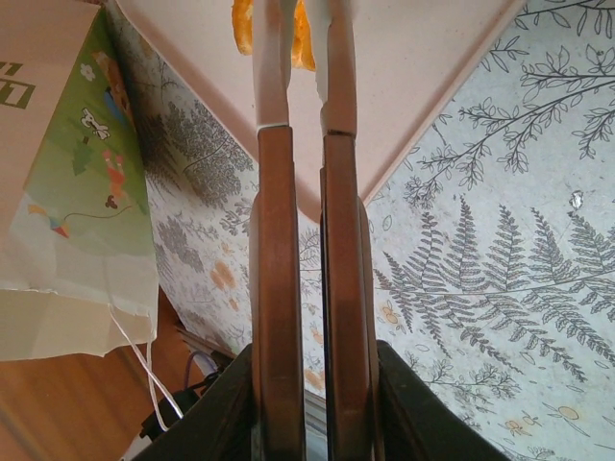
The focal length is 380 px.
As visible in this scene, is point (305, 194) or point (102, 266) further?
point (102, 266)

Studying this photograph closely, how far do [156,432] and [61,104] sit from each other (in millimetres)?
438

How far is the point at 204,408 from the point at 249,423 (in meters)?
0.015

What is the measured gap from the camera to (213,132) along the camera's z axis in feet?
1.002

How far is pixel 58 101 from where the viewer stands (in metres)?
0.268

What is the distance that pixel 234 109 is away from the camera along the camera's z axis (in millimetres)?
259

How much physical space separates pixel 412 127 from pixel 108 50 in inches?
12.10

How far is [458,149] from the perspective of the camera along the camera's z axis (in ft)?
0.526

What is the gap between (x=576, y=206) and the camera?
13.8 centimetres

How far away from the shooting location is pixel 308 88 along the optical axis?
202 millimetres

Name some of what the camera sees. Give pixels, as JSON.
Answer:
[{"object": "orange pastry", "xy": [240, 24]}]

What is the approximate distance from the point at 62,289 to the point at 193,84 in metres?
0.166

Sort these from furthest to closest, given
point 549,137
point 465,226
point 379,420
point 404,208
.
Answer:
point 404,208, point 465,226, point 549,137, point 379,420

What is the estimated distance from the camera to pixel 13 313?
0.308m

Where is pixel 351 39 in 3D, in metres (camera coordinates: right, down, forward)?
(0.010, -0.046, 0.089)

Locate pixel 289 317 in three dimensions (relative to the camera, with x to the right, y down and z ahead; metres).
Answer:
(-0.004, 0.016, 0.074)

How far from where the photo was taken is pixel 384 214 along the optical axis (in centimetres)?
21.1

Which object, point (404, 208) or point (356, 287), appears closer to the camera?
point (356, 287)
